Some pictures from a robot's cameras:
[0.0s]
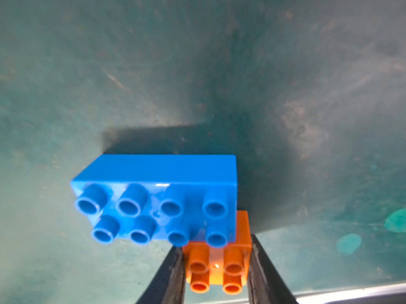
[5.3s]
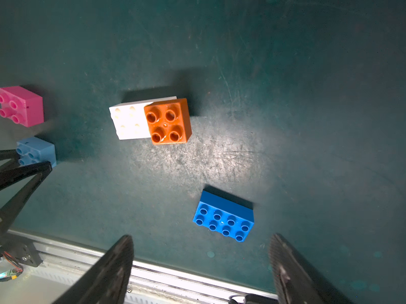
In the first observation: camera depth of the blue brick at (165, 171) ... 0.070 m
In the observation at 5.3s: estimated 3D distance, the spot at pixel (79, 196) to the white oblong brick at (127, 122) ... 0.171 m
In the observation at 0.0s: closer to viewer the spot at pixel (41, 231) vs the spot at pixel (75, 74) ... the spot at pixel (75, 74)
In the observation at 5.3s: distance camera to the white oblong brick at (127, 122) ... 0.166 m
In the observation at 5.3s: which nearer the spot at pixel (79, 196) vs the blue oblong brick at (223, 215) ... the blue oblong brick at (223, 215)
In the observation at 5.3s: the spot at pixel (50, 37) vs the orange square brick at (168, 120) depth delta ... 0.033 m
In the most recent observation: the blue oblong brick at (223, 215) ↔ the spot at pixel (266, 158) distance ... 0.075 m
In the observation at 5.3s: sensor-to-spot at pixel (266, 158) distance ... 0.180 m
